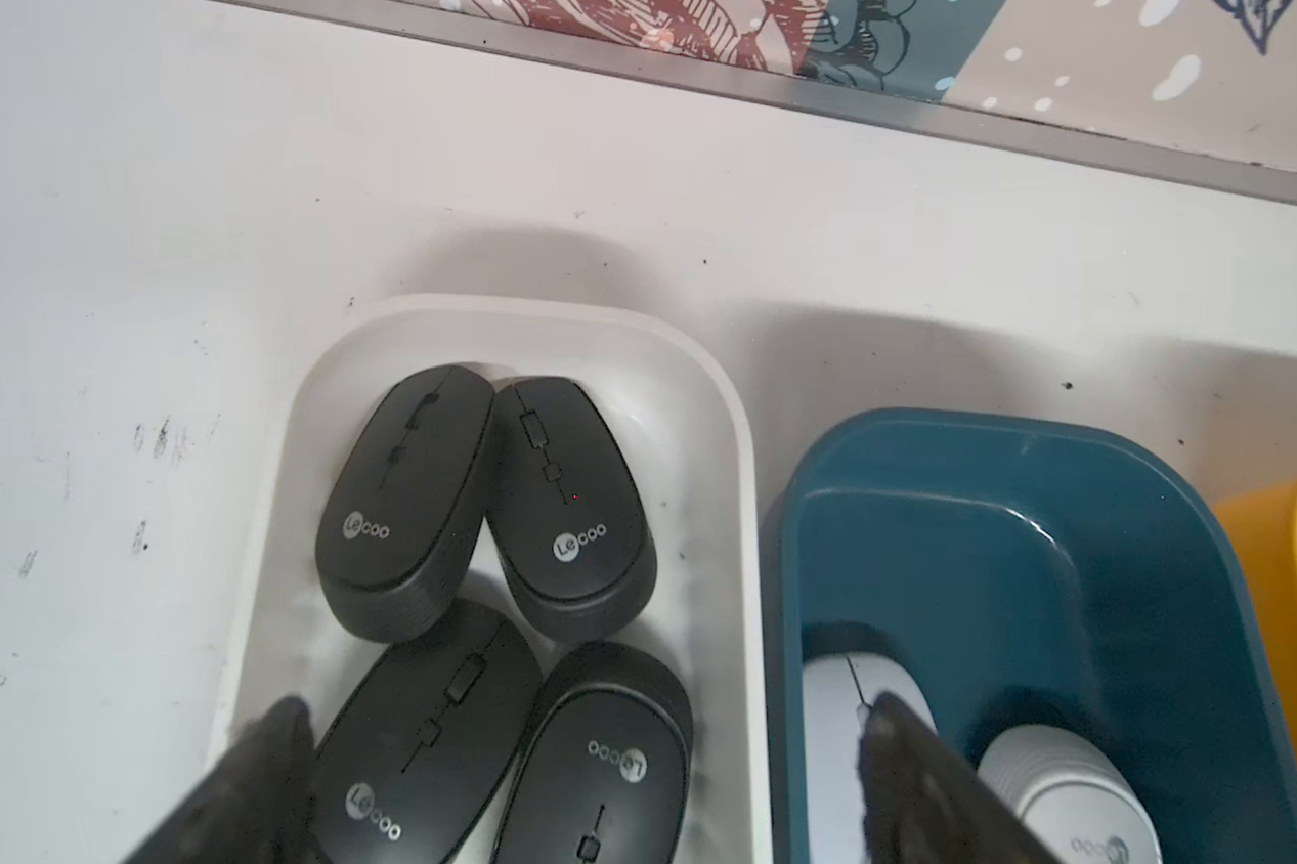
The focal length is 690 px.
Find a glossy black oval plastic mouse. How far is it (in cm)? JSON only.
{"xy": [569, 521], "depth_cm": 25.6}
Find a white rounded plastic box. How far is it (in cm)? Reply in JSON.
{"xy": [658, 385], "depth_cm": 27.1}
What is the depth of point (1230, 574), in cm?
23.8
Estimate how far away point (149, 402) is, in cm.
29.3
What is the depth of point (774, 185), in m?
0.359
